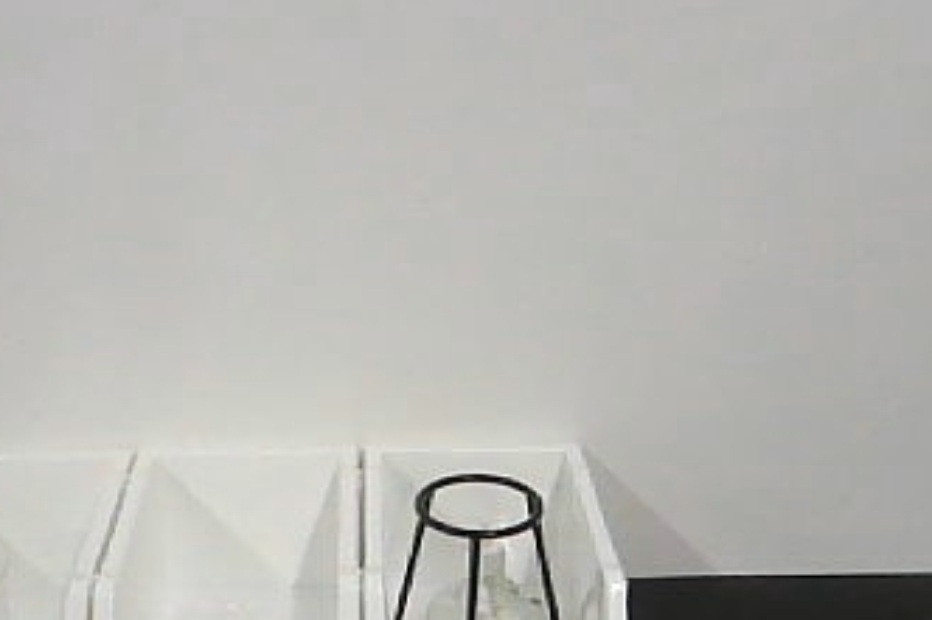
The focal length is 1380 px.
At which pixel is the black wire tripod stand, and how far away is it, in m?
(531, 523), 0.987 m
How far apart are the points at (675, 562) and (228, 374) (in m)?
0.356
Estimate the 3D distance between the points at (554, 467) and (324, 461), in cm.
16.2
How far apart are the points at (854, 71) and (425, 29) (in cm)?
28.0
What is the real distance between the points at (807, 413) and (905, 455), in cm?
8.8
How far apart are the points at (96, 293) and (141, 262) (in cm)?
3.7
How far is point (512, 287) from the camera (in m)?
0.938
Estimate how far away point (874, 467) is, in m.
1.006
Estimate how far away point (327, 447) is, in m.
0.976
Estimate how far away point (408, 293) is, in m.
0.939
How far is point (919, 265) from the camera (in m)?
0.946
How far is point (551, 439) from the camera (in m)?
0.979
